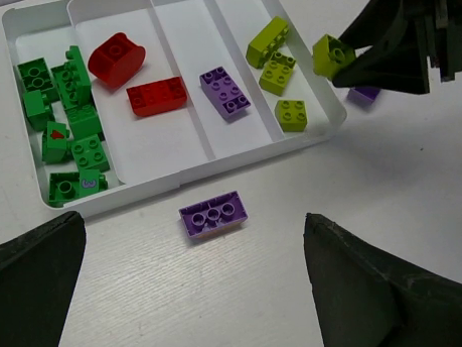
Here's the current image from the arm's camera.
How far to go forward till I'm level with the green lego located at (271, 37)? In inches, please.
14.2 inches.
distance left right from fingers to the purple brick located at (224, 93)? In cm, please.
Right 2.4 centimeters.
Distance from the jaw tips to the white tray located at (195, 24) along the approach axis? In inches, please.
16.1 inches.
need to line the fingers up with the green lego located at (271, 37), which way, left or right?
Right.
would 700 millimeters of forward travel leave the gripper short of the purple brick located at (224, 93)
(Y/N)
N.
